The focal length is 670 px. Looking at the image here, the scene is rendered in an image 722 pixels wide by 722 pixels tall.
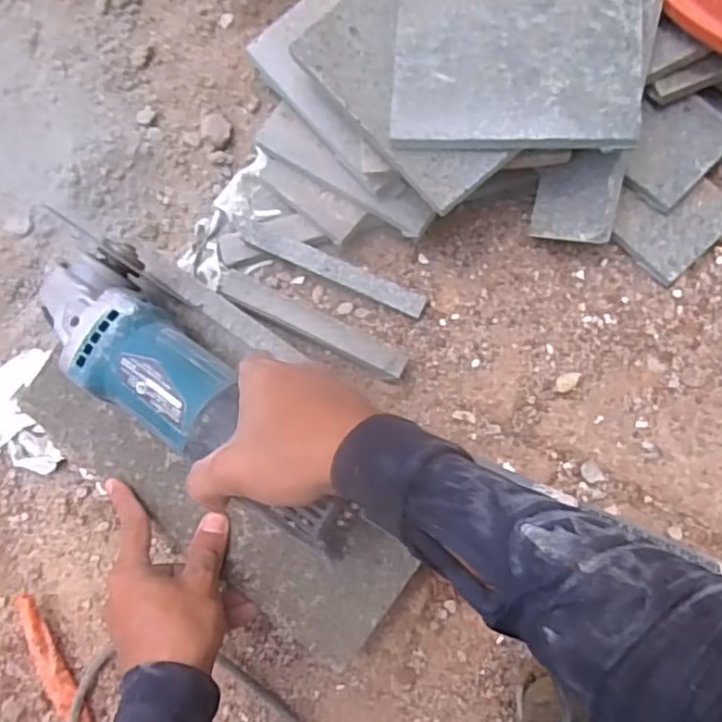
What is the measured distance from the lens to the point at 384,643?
47.6 cm

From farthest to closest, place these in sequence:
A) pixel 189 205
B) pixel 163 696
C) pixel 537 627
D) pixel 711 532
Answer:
pixel 189 205 > pixel 711 532 > pixel 163 696 > pixel 537 627

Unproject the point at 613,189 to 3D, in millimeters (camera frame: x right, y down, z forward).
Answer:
(166, -112, 452)

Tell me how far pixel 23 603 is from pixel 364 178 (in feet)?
1.342

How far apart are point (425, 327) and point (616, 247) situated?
0.490ft

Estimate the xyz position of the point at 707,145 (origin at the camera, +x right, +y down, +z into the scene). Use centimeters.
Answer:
(23.5, -14.5, 46.8)

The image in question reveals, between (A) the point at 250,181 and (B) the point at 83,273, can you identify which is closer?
(B) the point at 83,273

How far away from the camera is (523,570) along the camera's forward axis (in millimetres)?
251

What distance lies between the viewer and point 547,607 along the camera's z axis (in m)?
0.246

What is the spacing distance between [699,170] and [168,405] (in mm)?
382

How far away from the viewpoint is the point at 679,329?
476 mm

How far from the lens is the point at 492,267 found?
51.4 centimetres

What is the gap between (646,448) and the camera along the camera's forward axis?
466 mm

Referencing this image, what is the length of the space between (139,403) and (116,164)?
0.783ft

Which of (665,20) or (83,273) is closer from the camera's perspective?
(83,273)

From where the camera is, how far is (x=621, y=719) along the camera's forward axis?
230 millimetres

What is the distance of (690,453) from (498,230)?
21.2 cm

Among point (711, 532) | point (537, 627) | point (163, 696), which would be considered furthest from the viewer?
point (711, 532)

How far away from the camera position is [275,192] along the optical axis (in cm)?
53.0

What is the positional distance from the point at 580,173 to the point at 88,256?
12.90 inches

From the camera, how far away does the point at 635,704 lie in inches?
8.85

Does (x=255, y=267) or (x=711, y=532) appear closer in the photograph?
(x=711, y=532)

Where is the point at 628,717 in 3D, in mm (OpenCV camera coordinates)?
(94, 126, 228)
